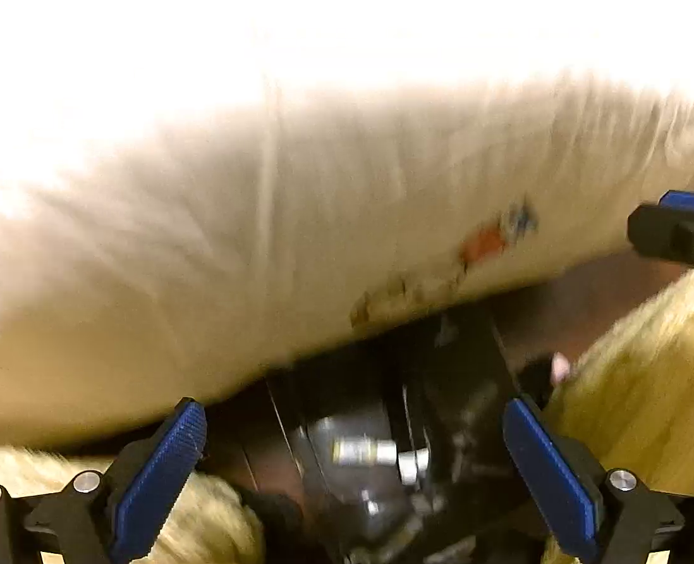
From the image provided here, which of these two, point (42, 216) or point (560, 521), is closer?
point (560, 521)

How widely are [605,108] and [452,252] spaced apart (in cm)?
10.9

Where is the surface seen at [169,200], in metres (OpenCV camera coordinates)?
(-0.051, -0.023, 0.102)

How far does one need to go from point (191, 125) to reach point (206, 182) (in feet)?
0.058

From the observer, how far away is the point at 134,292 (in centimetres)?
12.0

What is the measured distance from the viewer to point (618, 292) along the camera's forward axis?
0.580 m

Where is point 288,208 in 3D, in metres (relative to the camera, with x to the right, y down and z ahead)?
(-0.019, -0.024, 0.123)

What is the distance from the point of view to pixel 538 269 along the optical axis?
282 mm

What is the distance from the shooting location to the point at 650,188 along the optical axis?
8.09 inches

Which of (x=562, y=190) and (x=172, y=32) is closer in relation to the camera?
(x=172, y=32)

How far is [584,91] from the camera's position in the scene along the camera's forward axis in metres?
0.126

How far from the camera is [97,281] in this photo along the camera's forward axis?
4.24 inches

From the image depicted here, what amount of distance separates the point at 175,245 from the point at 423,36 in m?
0.100

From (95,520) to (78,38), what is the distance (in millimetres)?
120

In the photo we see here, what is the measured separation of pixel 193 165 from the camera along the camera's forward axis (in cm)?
9.8

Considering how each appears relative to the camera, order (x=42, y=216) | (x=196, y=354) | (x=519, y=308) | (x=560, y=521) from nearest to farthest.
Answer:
(x=560, y=521) < (x=42, y=216) < (x=196, y=354) < (x=519, y=308)

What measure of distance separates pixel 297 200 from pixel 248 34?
0.054m

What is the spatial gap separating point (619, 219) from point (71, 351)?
1.111ft

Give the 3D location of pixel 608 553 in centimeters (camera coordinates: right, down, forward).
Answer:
(4.3, 4.5, 4.2)

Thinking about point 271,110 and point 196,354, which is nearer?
point 271,110

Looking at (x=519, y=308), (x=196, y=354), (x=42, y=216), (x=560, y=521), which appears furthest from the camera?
(x=519, y=308)

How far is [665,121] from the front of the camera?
15.3 centimetres

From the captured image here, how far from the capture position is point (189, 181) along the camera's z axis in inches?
3.96
